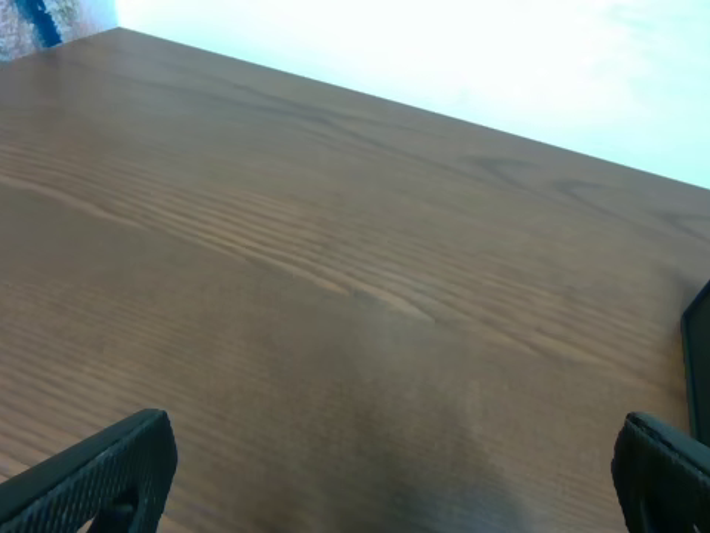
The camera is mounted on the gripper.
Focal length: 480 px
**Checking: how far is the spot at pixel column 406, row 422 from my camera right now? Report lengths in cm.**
Approximately 26.7 centimetres.

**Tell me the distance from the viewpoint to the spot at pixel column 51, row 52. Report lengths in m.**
Close to 0.584 metres.

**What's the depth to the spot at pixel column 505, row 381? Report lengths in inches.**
Estimated at 11.6 inches.

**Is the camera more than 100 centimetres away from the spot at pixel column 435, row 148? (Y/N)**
N

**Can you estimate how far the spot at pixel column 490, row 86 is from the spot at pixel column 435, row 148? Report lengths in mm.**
Straight line: 123 millimetres.

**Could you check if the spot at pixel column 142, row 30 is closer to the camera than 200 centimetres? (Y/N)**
Y

